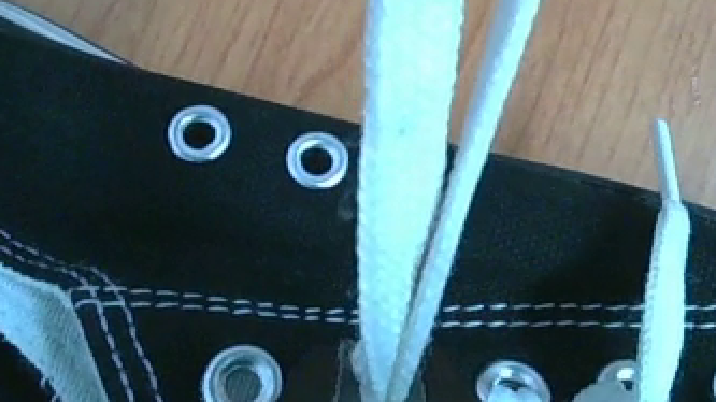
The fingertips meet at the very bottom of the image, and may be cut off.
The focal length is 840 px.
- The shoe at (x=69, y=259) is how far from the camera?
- 4.4 in
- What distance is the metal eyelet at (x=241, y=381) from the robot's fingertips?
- 0.7 in
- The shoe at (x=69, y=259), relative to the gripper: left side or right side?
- left
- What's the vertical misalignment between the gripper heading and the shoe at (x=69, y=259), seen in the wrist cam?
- 0.2 in up
